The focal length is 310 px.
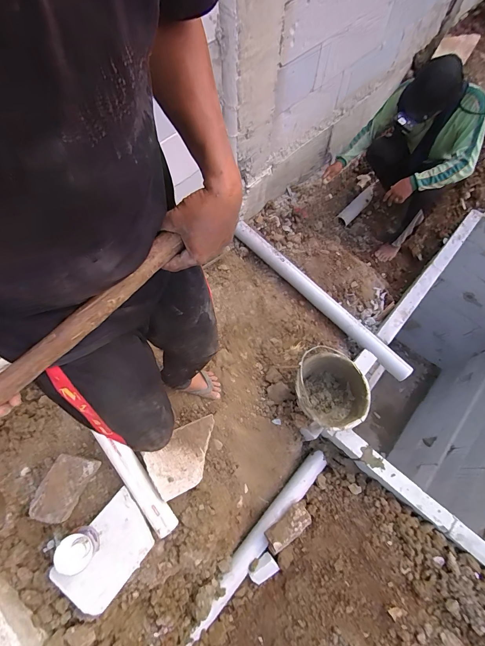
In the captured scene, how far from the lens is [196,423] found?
1103 millimetres

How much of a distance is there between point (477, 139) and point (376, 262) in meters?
0.704

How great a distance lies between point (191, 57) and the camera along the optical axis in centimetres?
33.6

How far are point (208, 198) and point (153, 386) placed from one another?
1.185ft

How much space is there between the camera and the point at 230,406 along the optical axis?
3.971ft

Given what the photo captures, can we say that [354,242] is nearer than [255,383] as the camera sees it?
No

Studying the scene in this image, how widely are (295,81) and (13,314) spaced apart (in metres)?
1.417

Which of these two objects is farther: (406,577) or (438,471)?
(438,471)

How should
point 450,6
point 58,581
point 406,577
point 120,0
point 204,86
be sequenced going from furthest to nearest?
point 450,6 → point 406,577 → point 58,581 → point 204,86 → point 120,0

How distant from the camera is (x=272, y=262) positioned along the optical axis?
1.623 m

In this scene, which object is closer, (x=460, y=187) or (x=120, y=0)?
(x=120, y=0)

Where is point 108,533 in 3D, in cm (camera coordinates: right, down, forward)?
(-40.8, 64.3, 95.7)

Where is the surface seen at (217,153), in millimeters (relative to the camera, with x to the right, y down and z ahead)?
(-29, -192, 353)

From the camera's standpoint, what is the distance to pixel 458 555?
1.133 meters

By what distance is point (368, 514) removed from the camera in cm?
122.8

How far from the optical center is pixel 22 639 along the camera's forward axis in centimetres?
84.7

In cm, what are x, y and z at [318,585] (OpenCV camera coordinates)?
(26.8, 93.0, 110.7)

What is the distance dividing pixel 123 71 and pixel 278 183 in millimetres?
1599

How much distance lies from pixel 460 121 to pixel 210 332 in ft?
4.534

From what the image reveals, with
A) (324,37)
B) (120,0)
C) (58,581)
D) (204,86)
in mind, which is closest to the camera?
(120,0)

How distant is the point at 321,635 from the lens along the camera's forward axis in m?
1.014

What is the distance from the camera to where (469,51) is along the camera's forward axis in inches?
61.67

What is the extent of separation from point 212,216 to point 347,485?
1.351m
